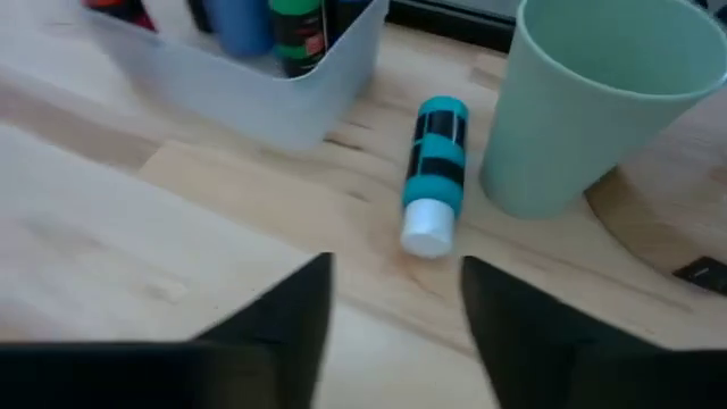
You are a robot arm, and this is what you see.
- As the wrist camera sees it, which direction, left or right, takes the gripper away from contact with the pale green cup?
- left
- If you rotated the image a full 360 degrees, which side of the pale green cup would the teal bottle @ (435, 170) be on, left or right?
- left
